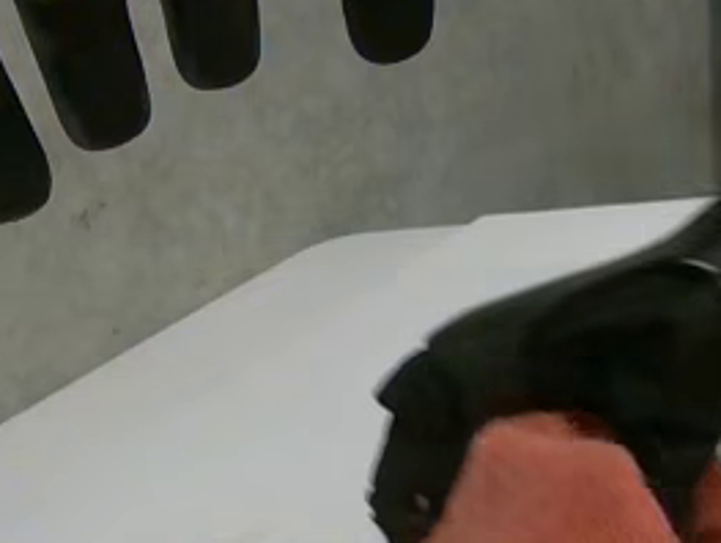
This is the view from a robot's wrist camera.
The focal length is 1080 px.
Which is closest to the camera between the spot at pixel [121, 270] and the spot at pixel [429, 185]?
The spot at pixel [121, 270].

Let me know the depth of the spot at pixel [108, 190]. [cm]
85.1 centimeters.

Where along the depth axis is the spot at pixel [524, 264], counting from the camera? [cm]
74.2 centimeters.

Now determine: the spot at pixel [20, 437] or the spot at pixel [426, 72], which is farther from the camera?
The spot at pixel [426, 72].

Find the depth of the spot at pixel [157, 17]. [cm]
89.3 centimeters.

